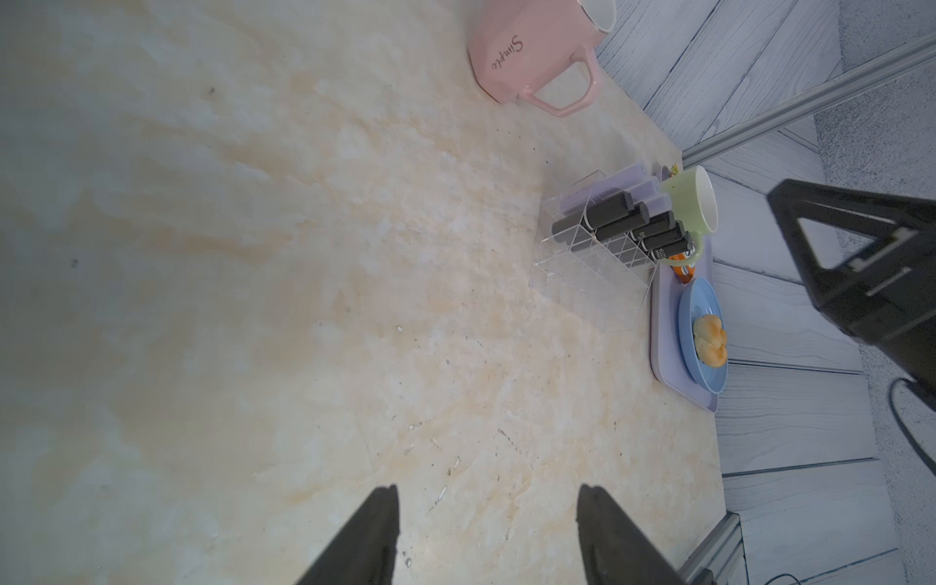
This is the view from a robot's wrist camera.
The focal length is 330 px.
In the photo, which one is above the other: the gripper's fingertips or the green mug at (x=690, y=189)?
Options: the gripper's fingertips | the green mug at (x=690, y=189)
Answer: the green mug at (x=690, y=189)
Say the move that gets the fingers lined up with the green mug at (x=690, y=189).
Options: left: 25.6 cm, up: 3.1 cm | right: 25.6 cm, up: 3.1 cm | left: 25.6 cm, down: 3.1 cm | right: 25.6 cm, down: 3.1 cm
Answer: right: 25.6 cm, up: 3.1 cm
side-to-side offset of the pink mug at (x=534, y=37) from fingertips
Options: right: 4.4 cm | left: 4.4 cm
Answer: right: 4.4 cm
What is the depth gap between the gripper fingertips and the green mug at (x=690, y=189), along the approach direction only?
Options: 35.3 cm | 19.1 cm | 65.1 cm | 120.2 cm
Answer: 35.3 cm
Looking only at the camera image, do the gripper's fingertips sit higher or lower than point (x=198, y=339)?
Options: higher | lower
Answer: lower
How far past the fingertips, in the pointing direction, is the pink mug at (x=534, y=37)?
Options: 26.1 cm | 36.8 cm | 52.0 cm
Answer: 26.1 cm
